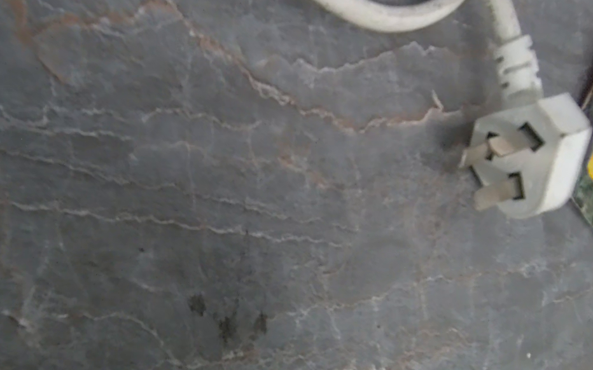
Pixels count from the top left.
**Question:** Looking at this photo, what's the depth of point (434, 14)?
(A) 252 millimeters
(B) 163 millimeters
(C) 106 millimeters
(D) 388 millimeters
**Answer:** (B) 163 millimeters

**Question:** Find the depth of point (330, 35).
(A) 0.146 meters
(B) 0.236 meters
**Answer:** (A) 0.146 meters

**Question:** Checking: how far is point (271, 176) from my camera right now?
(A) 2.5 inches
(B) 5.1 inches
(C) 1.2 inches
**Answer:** (B) 5.1 inches

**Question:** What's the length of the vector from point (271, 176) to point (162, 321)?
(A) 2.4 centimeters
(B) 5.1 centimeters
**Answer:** (B) 5.1 centimeters

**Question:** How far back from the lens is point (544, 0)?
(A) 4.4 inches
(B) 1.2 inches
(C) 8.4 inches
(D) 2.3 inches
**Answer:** (C) 8.4 inches

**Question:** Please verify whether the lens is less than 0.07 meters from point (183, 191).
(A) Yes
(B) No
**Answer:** (B) No

